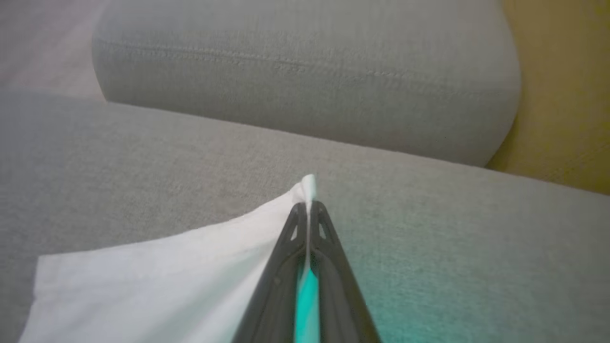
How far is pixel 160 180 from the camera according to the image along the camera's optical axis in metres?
0.126

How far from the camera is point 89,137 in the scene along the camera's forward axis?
0.145 meters

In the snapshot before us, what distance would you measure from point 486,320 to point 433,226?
4.3 cm

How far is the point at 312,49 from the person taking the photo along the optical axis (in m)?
0.221

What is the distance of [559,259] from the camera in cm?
10.7

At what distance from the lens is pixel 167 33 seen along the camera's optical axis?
8.93 inches

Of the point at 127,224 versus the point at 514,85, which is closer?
the point at 127,224

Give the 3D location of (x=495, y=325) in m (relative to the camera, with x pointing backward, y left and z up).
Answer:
(-0.090, -0.076, -0.054)

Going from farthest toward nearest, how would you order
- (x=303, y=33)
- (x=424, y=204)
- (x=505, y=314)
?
(x=303, y=33), (x=424, y=204), (x=505, y=314)

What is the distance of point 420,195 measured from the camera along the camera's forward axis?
0.413 ft

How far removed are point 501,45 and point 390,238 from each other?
273 mm

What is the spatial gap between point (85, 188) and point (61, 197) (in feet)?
0.041

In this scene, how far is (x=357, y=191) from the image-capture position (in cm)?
12.5

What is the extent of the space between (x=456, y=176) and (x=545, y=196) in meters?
0.052

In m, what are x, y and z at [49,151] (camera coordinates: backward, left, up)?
(-0.138, 0.159, 0.024)

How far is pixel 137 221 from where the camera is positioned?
0.113 m

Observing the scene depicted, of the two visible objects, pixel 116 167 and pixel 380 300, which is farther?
pixel 116 167

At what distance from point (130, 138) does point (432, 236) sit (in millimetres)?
181

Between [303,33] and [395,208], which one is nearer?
[395,208]

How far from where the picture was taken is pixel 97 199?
0.120m

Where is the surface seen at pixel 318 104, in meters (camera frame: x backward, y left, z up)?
(-0.240, -0.013, 0.088)

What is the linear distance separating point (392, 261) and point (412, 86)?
0.651ft

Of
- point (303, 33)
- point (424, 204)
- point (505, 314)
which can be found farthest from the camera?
point (303, 33)
